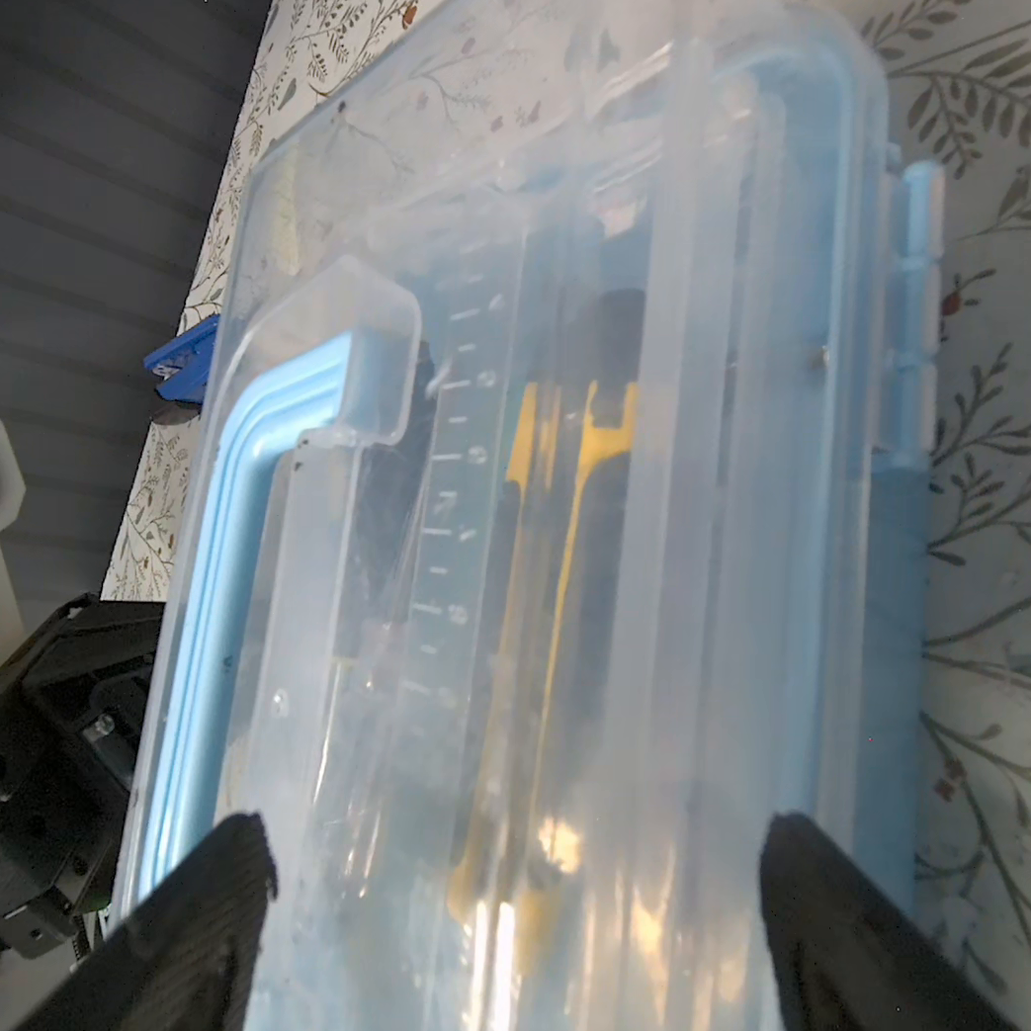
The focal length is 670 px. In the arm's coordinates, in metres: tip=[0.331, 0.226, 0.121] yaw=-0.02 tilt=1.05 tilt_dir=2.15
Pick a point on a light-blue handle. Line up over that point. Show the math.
Light-blue handle: at (289, 403)
Spot straight below the gripper: (812, 788)
Error right in the image ≈ -0.089 m
Error up in the image ≈ 0.094 m
Image right, in the arm's axes = (cos(yaw), sin(yaw)) = (cos(-0.02), sin(-0.02)) = (1.000, -0.020)
Image up, in the arm's axes = (-sin(yaw), cos(yaw)) = (0.020, 1.000)
Move = error right × image right + error up × image up = -0.089 × (1.000, -0.020) + 0.094 × (0.020, 1.000) = (-0.087, 0.096) m
Goal = tip + move = (0.331, 0.226) + (-0.087, 0.096) = (0.244, 0.322) m
Length of the move = √((-0.087)² + 0.096²) = 0.130 m
Lined up already (within 0.02 m)? 0.130 ≥ 0.02, so no
